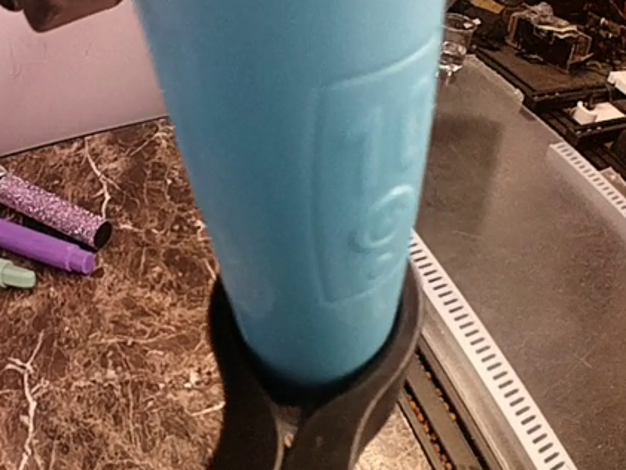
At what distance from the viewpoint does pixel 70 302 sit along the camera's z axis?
0.501 m

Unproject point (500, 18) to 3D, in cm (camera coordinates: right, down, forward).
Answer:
(122.5, -135.8, 292.6)

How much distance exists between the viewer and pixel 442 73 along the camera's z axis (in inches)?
35.65

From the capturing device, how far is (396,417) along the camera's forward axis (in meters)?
0.439

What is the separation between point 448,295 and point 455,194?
6.91 inches

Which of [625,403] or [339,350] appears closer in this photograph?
[339,350]

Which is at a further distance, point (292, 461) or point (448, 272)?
point (448, 272)

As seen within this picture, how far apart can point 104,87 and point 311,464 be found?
798mm

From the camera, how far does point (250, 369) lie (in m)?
0.099

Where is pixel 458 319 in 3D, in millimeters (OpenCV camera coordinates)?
(154, 87, 520)

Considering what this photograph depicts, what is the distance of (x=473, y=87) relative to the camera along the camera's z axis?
34.93 inches

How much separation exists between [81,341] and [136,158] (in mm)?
304

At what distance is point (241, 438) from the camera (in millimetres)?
89

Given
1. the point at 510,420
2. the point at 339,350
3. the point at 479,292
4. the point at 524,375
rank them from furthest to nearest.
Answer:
the point at 479,292, the point at 524,375, the point at 510,420, the point at 339,350

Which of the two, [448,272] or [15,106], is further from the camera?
[15,106]

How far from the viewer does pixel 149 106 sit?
2.669ft

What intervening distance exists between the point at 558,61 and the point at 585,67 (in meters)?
0.210

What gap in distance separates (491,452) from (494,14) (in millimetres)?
3164

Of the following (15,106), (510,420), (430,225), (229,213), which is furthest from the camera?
(15,106)

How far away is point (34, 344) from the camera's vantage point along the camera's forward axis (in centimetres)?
45.9

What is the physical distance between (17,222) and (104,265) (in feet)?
0.515

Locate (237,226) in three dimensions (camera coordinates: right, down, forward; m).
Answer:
(-0.011, -0.001, 0.071)

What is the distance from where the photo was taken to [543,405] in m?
0.450
